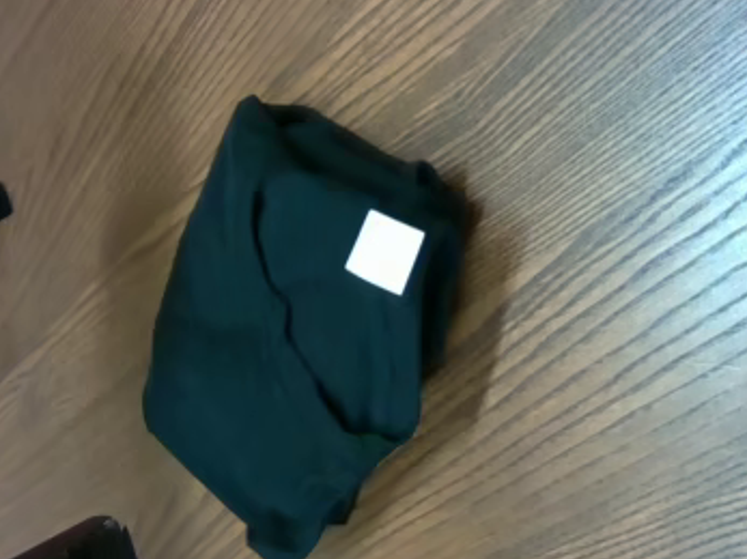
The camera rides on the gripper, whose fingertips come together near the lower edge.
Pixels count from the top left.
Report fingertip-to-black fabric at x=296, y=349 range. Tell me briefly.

The fingertips are 29.3 cm from the black fabric at x=296, y=349.

